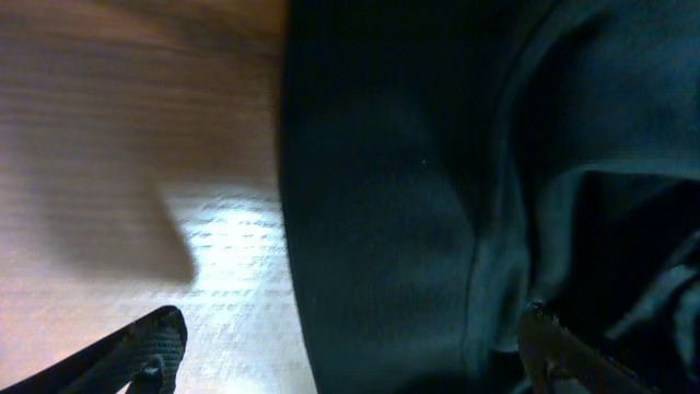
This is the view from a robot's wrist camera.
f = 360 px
Hand cam up/down from the gripper's centerline for the garment at pixel column 489, row 120 - up
lateral correction for the garment at pixel column 489, row 120 - right
fingertip advance needed to reach the garment at pixel column 489, row 120 - 1.1 inches
